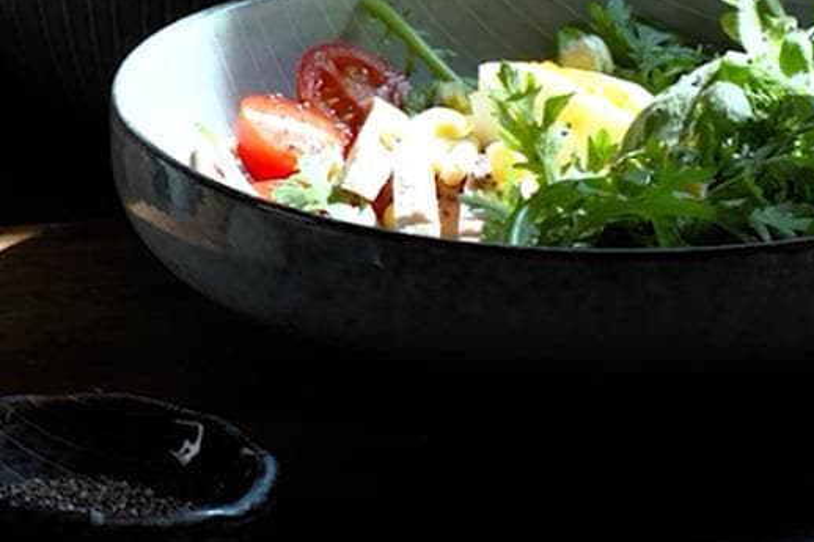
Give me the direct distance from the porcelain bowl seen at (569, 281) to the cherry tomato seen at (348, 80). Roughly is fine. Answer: 7 in
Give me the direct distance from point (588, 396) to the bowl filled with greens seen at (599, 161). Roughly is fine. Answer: 3 in
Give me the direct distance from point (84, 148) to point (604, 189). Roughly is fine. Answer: 9 in
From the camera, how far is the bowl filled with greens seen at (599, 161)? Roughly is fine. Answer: 39 in
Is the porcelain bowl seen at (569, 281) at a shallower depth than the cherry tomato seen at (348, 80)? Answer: Yes
